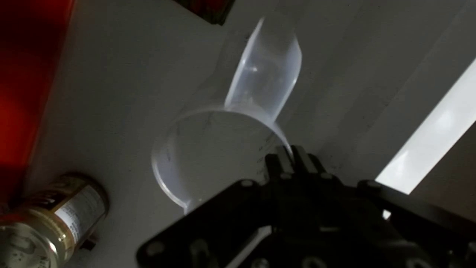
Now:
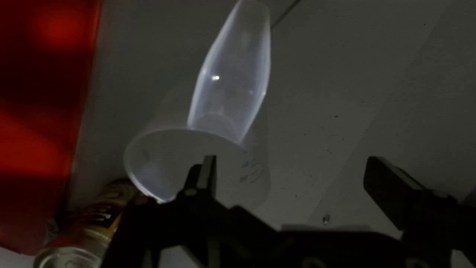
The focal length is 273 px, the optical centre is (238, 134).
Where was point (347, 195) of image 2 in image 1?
hidden
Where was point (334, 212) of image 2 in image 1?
hidden
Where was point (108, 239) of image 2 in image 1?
[48, 218]
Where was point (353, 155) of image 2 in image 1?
hidden
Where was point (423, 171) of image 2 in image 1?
hidden
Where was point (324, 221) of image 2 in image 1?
hidden
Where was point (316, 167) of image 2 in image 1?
hidden
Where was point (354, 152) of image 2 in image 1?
hidden
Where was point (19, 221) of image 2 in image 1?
out of view
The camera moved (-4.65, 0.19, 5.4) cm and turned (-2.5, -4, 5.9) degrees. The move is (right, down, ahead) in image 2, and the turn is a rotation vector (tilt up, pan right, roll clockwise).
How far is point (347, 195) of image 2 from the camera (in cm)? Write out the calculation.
Match in image 1: hidden, so can't triangulate
Estimated depth ≈ 25.2 cm
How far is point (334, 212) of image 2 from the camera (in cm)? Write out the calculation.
Match in image 1: hidden, so can't triangulate
Estimated depth ≈ 26.1 cm
